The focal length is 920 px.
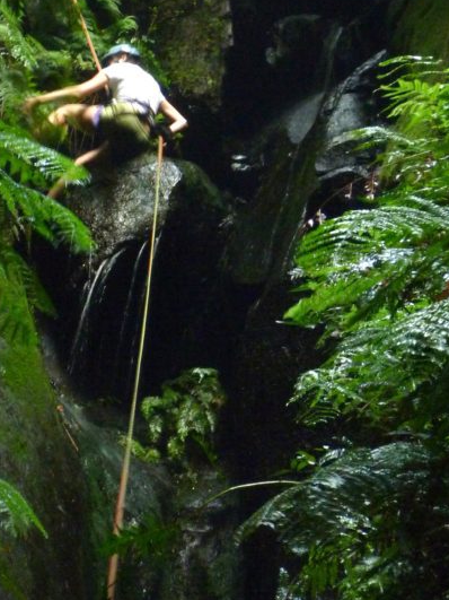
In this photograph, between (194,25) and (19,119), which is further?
(194,25)

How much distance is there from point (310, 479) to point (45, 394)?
4.01 m

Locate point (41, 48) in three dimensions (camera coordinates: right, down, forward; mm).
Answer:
(-1721, -2357, 8649)

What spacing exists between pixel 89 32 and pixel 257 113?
3.49 m

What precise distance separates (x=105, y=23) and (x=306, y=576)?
27.2 ft

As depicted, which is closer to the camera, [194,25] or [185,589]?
[185,589]

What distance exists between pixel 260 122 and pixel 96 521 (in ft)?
23.8

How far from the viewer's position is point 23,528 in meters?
3.09

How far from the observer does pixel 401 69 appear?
8.65 m

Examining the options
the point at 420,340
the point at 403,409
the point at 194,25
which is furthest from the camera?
the point at 194,25

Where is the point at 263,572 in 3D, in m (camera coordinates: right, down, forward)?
(0.29, 2.05, 6.94)

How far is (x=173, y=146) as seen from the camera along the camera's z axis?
997cm

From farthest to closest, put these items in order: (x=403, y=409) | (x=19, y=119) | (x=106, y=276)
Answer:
(x=106, y=276), (x=19, y=119), (x=403, y=409)

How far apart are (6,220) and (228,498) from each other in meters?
3.30

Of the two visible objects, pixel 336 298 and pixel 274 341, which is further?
pixel 274 341

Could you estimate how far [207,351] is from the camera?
9.75 meters

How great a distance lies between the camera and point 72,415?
760cm

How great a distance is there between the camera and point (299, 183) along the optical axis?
9435 millimetres

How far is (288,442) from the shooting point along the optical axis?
7249mm

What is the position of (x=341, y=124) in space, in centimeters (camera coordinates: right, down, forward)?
(117, -176, 953)

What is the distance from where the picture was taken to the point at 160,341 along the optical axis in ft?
31.6

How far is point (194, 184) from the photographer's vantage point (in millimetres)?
9510

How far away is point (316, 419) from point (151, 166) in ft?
19.9
